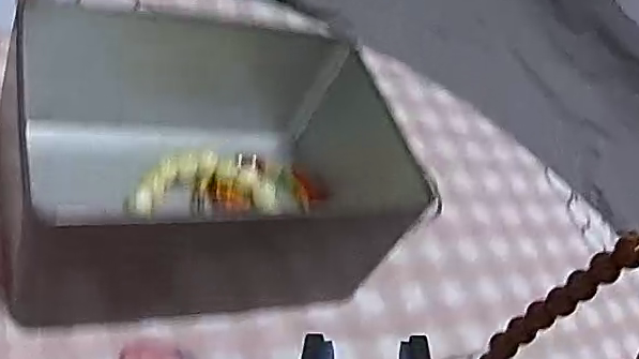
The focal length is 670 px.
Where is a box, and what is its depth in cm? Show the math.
Location: (103, 93)
Edge pixels: (207, 20), (223, 312)
Size in the image = sqrt((223 - 207)^2 + (312 - 20)^2) = 292 px
True size ≈ 11.1 cm
Depth = focal length * true size / size in the image = 670 * 11.1 / 292 = 25.5 cm
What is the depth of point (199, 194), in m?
0.257
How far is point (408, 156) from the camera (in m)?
0.249
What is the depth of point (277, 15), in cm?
38.5
